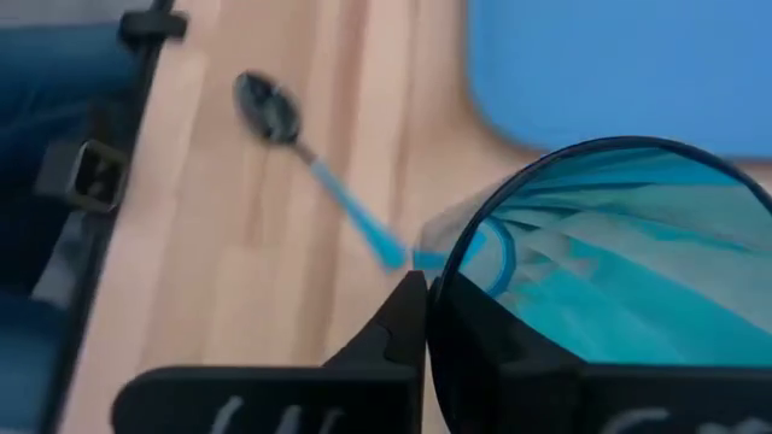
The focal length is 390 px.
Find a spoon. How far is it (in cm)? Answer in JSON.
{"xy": [267, 104], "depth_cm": 29.9}
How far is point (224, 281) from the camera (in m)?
0.297
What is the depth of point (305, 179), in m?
0.317
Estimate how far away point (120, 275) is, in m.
0.296
